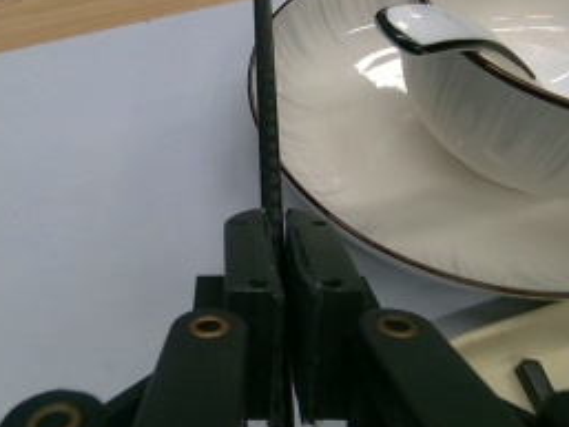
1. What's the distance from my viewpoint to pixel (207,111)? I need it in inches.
8.7
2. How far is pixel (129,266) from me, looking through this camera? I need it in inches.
6.8
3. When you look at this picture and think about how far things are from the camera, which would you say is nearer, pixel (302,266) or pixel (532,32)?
pixel (302,266)
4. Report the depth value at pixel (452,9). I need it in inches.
7.4
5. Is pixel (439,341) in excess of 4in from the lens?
No
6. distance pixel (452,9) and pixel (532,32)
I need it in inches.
1.5
